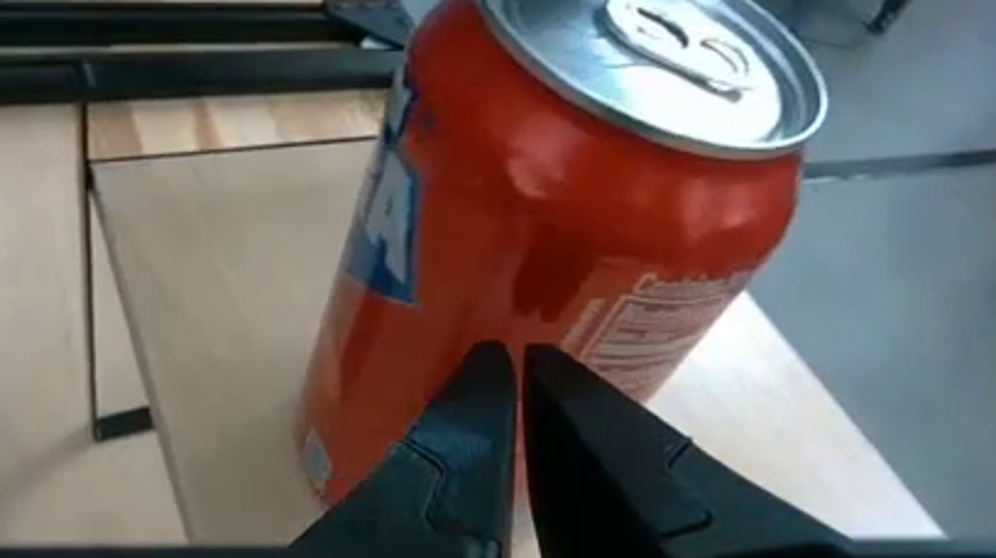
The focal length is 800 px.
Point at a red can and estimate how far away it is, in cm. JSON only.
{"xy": [605, 108], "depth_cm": 10.8}
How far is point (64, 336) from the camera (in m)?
0.351
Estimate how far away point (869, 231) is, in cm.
220.0
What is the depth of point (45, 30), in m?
0.464
